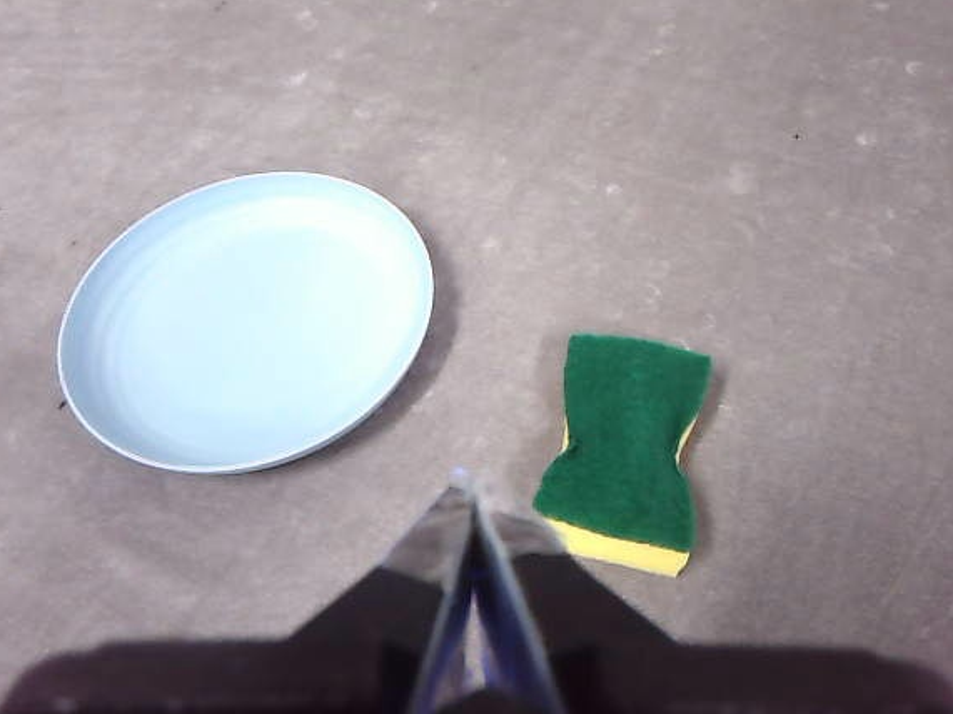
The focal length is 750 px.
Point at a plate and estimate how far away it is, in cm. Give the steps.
Position in the image: (252, 319)
Endpoints: (73, 410), (420, 237)
Span in the image = √((420 − 73)² + (410 − 237)²) = 388 px
Actual span ≈ 19.6 cm
Depth = focal length × actual span ÷ span in the image = 750 × 19.6 ÷ 388 = 37.9 cm
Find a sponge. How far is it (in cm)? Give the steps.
Position in the image: (613, 496)
Endpoints: (605, 559), (653, 343)
Span in the image = √((653 − 605)² + (559 − 343)²) = 221 px
Actual span ≈ 10.2 cm
Depth = focal length × actual span ÷ span in the image = 750 × 10.2 ÷ 221 = 34.6 cm
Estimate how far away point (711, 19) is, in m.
0.550
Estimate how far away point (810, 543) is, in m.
0.332
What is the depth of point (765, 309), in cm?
40.3
